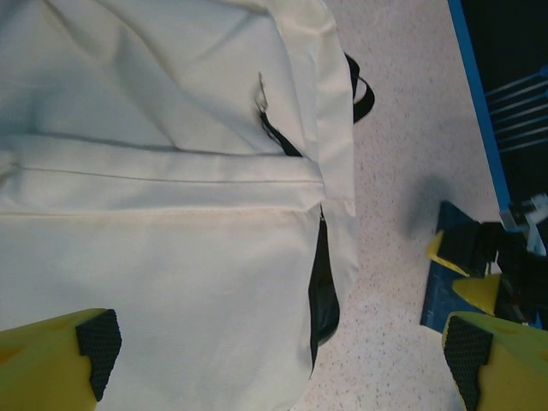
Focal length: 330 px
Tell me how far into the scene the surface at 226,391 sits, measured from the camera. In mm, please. 217
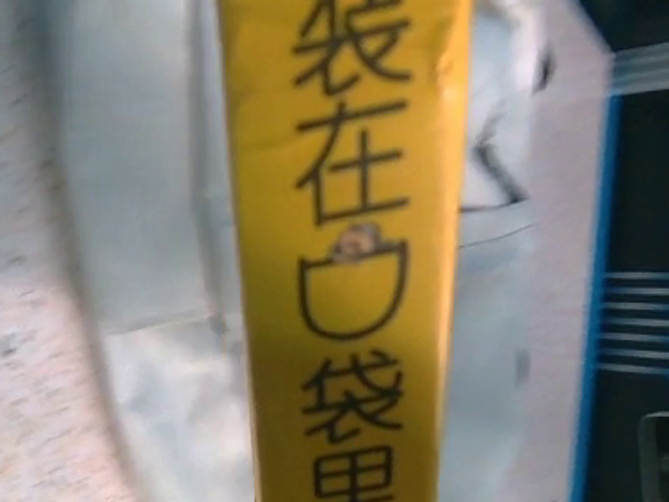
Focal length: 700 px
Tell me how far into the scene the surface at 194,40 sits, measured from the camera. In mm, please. 283
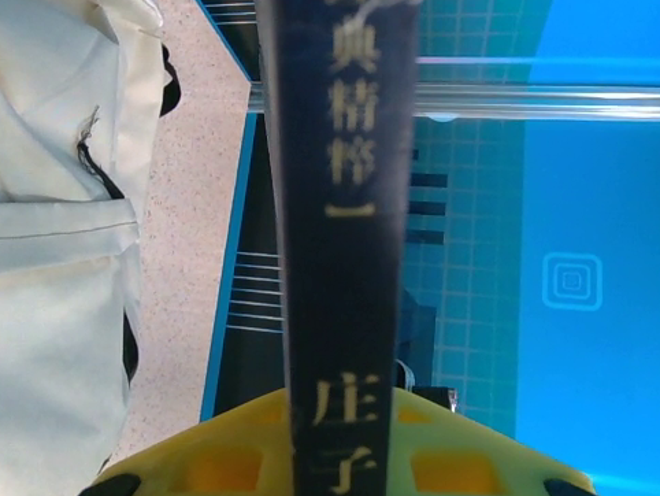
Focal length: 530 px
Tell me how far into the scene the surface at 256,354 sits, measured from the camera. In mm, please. 783
